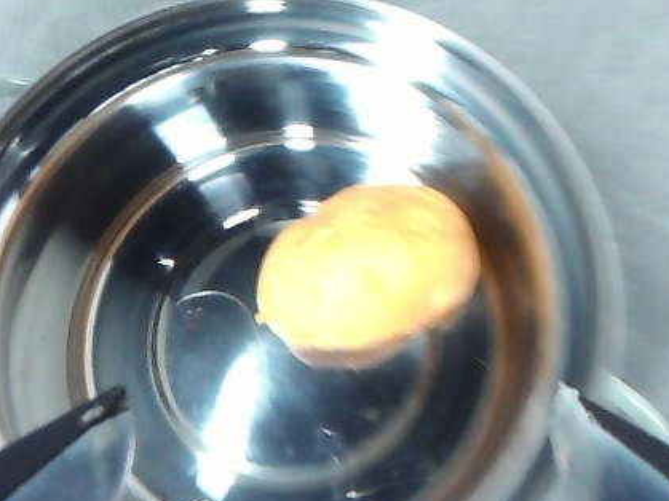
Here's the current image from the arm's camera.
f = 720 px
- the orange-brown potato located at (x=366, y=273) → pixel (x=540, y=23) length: 22.1 cm
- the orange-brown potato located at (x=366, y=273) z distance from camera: 26.8 cm
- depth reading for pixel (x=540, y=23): 40.8 cm
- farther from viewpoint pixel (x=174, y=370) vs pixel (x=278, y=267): pixel (x=174, y=370)
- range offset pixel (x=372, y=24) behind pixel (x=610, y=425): 15.1 cm
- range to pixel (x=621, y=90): 39.3 cm
